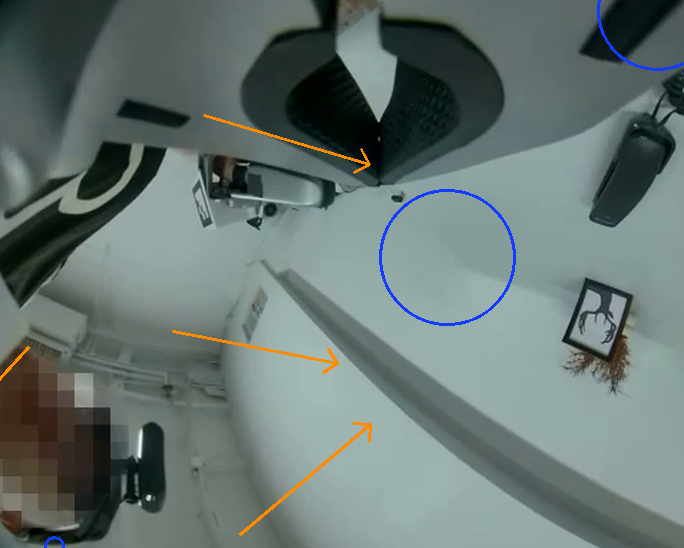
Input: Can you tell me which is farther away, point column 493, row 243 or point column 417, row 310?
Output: point column 417, row 310
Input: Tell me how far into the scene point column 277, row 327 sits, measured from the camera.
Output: ~1.77 m
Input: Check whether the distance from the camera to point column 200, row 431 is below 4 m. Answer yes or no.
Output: yes
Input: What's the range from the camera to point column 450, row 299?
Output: ~0.93 m
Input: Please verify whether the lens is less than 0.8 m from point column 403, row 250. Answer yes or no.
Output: no
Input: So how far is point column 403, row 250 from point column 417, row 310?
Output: ~0.40 m
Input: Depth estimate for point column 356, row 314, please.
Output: ~1.37 m
